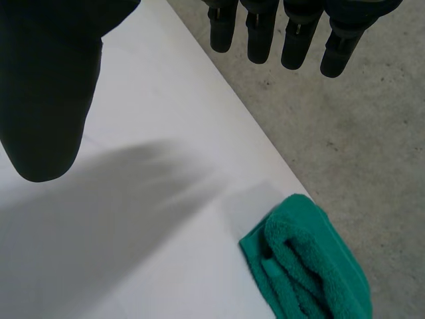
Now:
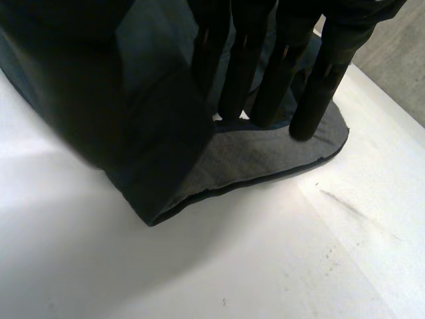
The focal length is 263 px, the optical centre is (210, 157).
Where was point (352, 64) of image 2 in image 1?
[191, 34]
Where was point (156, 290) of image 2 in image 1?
out of view
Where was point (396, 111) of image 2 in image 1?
[215, 80]
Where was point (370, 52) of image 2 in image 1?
[205, 25]
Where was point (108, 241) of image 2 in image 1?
out of view
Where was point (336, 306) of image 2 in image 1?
out of view
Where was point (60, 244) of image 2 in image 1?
out of view
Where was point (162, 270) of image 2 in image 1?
out of view
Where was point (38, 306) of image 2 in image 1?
out of view
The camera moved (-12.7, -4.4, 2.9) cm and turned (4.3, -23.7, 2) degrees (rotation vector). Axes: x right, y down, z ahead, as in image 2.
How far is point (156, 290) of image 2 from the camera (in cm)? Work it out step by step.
Same point in image 1: out of view, so can't triangulate
Depth by eye ≈ 11.1 cm
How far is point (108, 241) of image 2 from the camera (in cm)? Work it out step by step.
Same point in image 1: out of view, so can't triangulate
Depth by eye ≈ 11.6 cm
